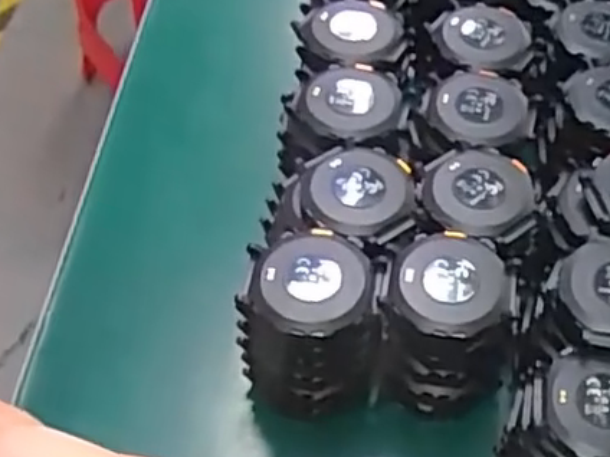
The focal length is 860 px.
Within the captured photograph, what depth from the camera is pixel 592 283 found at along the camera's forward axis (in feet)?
1.07

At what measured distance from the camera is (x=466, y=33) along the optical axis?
42.8cm

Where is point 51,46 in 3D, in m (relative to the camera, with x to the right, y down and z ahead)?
(-0.437, -0.319, 1.634)

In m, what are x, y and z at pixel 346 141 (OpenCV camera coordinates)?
(0.019, -0.038, 0.382)

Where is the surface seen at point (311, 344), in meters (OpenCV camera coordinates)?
(0.003, 0.045, 0.331)

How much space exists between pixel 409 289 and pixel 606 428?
91mm

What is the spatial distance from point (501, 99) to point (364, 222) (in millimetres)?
95

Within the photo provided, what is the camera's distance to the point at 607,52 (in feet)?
1.35

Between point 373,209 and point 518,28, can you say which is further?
point 518,28

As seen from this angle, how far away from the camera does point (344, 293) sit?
0.33 metres

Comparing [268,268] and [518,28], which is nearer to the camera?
[268,268]

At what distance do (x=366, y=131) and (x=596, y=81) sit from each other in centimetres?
11.8

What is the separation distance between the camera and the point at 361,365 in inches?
14.11

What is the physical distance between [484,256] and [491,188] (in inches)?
1.40

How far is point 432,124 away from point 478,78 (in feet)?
0.11

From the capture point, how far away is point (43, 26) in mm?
1640

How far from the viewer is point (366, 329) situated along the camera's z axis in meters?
0.34

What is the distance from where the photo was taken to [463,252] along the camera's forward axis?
33.9 cm

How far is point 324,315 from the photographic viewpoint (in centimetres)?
32.5
